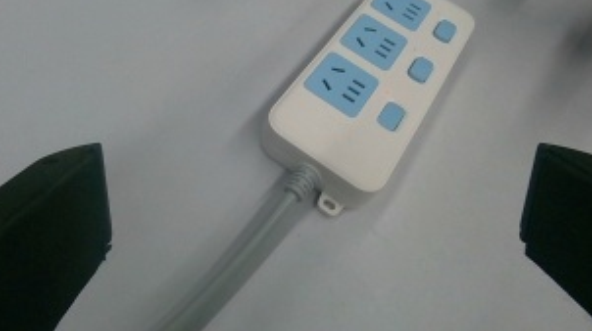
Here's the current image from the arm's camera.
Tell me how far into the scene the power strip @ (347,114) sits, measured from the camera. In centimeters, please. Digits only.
23.2
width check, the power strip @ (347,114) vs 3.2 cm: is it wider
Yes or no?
yes
